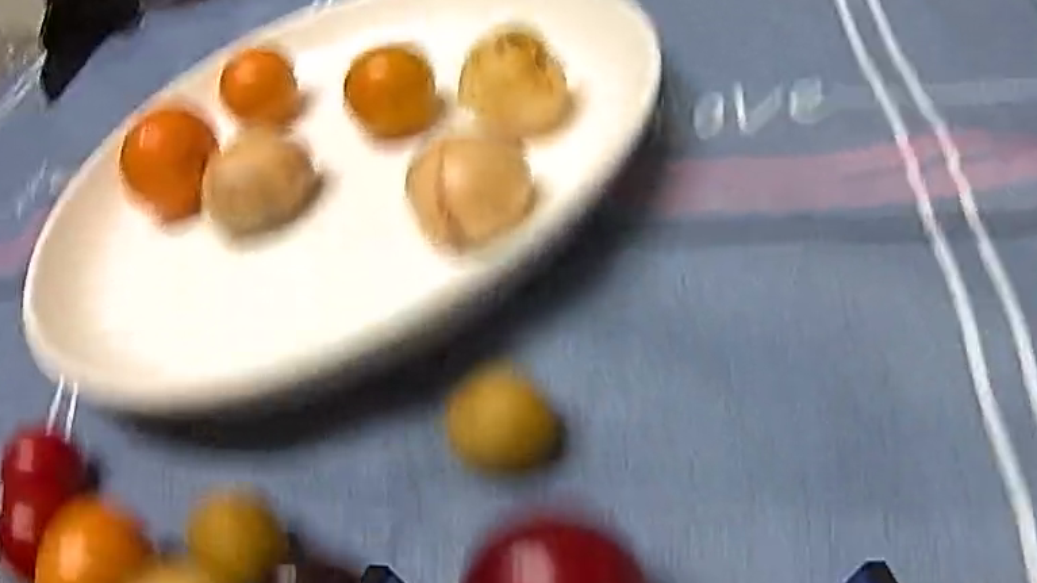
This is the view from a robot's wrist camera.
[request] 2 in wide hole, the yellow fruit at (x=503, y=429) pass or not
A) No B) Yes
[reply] B
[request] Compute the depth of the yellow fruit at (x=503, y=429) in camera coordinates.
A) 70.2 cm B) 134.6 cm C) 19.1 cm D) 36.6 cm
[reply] C
